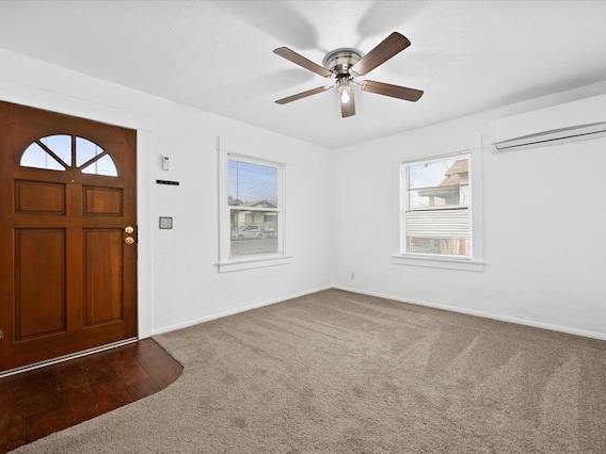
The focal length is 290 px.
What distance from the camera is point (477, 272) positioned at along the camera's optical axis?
11.8 ft

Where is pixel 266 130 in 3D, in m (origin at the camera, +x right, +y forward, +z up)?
(-0.53, 4.24, 1.40)

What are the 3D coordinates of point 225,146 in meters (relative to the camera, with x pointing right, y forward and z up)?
(-0.98, 3.75, 1.03)

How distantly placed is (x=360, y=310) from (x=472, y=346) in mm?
1456

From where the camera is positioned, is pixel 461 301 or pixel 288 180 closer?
pixel 461 301

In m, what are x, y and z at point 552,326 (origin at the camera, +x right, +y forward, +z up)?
(2.71, 3.05, -1.09)

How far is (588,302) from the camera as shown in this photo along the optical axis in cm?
285

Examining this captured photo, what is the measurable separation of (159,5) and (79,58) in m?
1.13

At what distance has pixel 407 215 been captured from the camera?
4361mm

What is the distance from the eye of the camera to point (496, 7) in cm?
182

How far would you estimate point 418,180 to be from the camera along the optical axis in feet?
14.0

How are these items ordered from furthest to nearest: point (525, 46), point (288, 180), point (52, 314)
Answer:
point (288, 180) → point (52, 314) → point (525, 46)

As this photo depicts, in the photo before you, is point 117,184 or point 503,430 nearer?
point 503,430

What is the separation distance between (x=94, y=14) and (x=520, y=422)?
368 centimetres

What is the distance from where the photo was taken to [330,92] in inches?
120

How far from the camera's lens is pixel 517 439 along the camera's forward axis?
1523 mm

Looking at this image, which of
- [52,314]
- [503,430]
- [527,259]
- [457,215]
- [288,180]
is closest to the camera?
[503,430]

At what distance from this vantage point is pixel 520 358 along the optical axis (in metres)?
2.43

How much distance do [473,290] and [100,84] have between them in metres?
4.71

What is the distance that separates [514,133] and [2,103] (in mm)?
4717

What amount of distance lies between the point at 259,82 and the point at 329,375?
107 inches

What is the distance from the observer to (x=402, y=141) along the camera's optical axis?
431 cm

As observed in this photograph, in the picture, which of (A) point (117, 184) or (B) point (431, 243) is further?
(B) point (431, 243)
